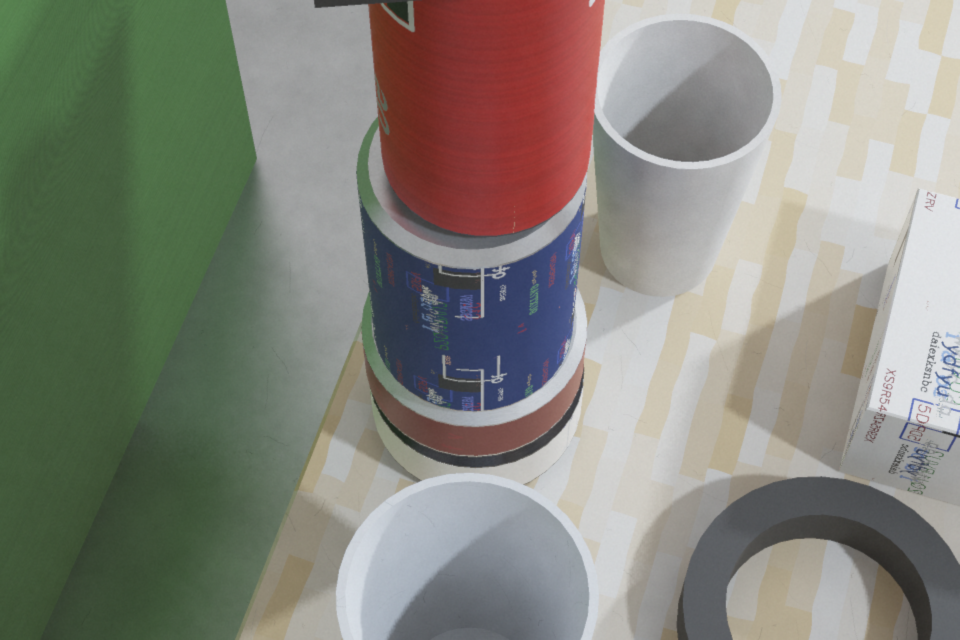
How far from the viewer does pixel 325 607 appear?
0.671 metres

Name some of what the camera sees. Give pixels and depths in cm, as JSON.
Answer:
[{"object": "cup", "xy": [679, 117], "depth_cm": 71.3}]

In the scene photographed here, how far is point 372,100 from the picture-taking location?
1.691 meters

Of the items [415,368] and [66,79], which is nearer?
[415,368]

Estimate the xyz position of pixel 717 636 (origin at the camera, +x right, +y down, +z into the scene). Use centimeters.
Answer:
(8.7, 11.6, 64.0)

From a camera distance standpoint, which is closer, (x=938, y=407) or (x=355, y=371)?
(x=938, y=407)

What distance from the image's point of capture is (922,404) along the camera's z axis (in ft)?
2.126

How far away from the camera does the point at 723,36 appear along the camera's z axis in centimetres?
66.9

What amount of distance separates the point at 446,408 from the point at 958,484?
0.206 m

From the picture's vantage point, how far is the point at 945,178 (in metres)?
0.767

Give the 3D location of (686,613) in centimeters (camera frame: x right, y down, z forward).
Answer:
(7.6, 10.9, 64.4)

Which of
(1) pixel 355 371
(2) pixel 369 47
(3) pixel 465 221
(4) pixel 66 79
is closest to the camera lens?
(3) pixel 465 221

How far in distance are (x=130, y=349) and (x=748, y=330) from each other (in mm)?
829

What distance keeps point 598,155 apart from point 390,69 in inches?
7.83

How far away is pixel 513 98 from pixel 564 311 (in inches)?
5.51

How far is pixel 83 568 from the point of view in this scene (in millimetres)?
1457

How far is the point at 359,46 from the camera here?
1723 mm

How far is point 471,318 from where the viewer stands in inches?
22.37
